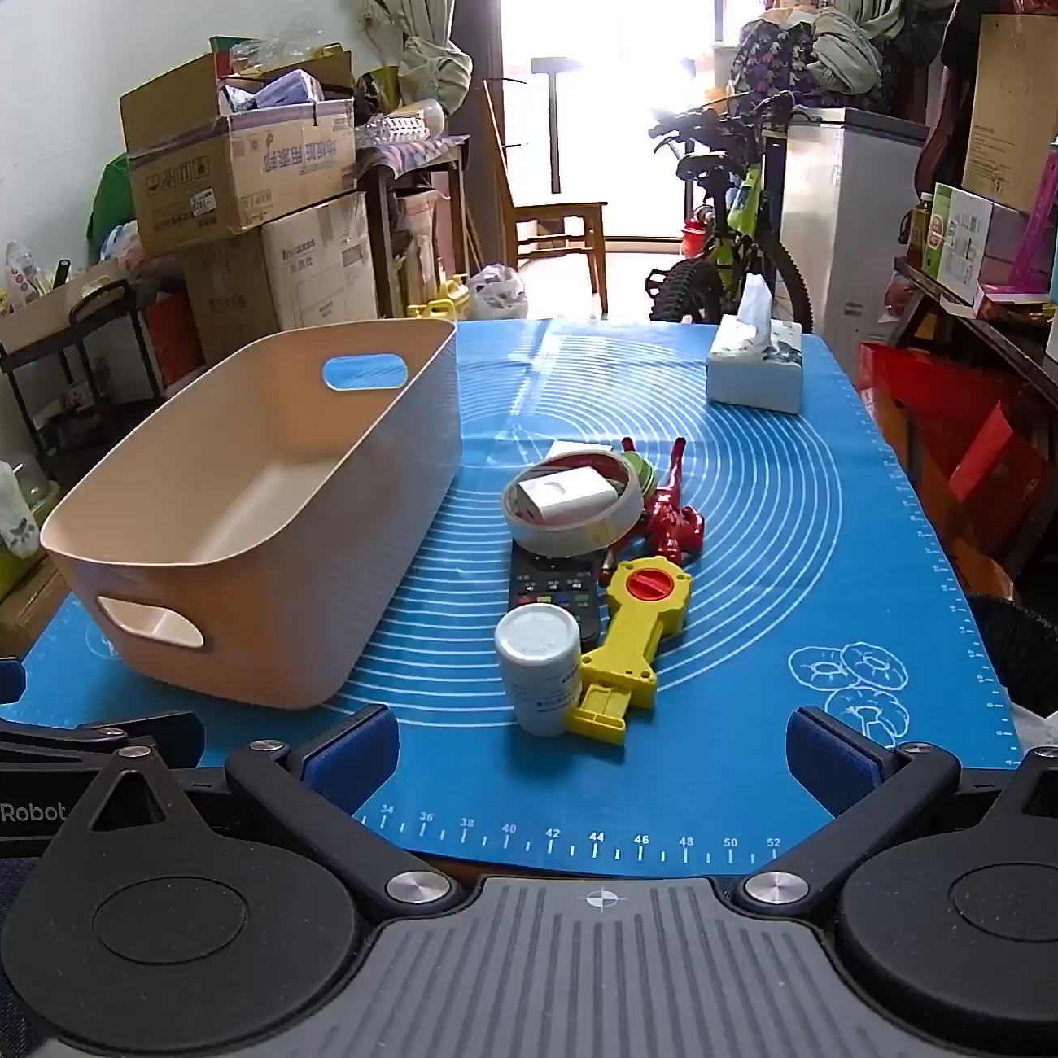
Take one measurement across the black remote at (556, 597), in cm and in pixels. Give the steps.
True size: about 5.0 cm
Endpoints: (509, 595), (599, 599)
Size in pixels = sqrt((599 - 509)^2 + (599 - 595)^2) = 90 px
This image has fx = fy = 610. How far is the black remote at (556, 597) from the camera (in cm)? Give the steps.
Depth = focal length * true size / size in pixels = 610 * 5.0 / 90 = 33.9 cm
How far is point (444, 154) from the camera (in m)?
1.57
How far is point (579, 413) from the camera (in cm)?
54.8
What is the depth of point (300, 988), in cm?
3.9
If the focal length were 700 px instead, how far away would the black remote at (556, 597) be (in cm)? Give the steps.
Depth = focal length * true size / size in pixels = 700 * 5.0 / 90 = 38.9 cm
